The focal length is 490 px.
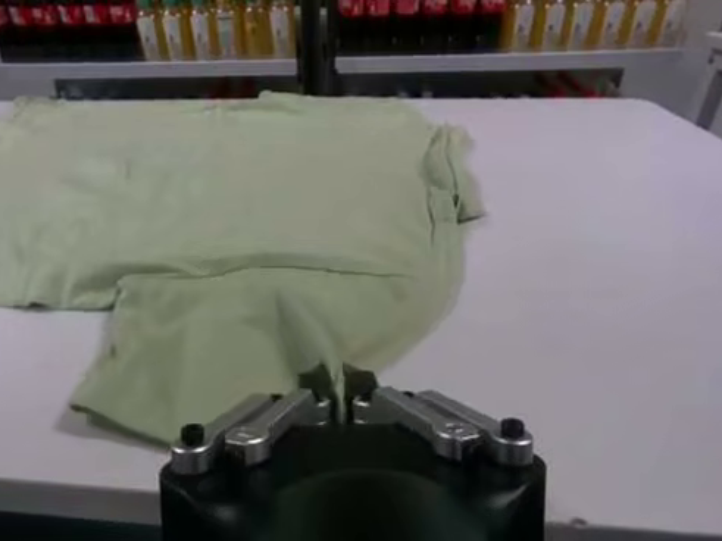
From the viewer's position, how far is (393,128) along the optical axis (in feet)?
1.631

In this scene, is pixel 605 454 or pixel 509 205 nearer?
pixel 605 454

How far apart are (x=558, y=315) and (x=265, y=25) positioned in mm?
1249

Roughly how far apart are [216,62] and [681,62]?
119.3 centimetres

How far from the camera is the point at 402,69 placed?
1.262 m

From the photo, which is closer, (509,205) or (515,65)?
(509,205)

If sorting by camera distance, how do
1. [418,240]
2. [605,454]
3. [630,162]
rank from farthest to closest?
[630,162] → [418,240] → [605,454]

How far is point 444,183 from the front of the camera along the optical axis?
393 mm

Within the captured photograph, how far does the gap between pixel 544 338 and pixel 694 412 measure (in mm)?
67

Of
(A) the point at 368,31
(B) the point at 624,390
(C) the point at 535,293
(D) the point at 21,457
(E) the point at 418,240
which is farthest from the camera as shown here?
(A) the point at 368,31

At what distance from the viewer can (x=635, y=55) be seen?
127.8 centimetres

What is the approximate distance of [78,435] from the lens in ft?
0.607

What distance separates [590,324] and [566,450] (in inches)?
3.41

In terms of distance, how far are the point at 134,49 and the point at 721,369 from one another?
1490mm

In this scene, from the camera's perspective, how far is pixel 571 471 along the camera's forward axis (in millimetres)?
191

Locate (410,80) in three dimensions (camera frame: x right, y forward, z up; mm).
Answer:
(141, 1422, 548)

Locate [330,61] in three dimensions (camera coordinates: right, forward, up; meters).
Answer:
(-0.083, 1.268, 0.544)

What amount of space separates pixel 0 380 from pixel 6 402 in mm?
15

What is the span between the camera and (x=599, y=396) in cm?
22.3

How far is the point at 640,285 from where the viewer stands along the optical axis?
296mm

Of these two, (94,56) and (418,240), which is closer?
(418,240)

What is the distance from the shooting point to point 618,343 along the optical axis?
25.3 centimetres

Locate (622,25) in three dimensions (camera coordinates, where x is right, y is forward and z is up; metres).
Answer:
(0.649, 1.265, 0.610)
